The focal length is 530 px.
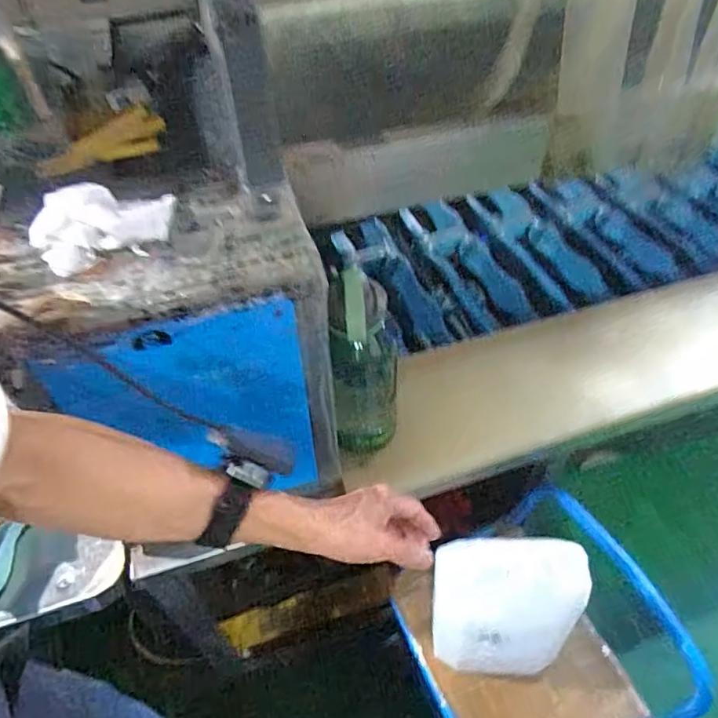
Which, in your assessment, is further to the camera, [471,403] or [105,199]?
[471,403]

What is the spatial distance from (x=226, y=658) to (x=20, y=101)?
1113mm

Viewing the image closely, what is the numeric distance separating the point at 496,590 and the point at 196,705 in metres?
0.823

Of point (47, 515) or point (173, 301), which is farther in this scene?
point (173, 301)

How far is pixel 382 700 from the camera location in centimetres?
114.6

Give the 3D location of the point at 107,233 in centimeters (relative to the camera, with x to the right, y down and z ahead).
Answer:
(-23.8, -11.9, 50.4)

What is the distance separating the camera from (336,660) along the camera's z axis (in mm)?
1179

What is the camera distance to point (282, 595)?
123.1 cm

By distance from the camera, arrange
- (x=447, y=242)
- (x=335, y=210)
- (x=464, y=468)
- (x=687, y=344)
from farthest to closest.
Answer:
(x=447, y=242)
(x=687, y=344)
(x=464, y=468)
(x=335, y=210)

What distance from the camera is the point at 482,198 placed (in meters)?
1.272

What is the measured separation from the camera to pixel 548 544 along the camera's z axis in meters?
0.652

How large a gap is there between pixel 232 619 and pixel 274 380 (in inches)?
34.20

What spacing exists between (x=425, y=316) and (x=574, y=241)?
0.412 metres

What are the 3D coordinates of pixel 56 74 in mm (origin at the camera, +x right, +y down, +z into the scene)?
(-399, -374, 703)

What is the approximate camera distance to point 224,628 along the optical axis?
47.07 inches

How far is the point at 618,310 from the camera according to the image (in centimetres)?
97.0

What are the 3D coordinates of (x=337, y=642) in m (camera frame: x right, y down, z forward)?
(-0.047, 0.635, 1.192)

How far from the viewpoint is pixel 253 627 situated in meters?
1.198

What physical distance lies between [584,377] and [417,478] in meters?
0.332

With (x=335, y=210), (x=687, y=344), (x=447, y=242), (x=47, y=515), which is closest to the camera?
(x=47, y=515)

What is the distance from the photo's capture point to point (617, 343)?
0.922m

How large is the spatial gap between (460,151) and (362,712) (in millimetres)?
1130

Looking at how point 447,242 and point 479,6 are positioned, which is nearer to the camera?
point 479,6
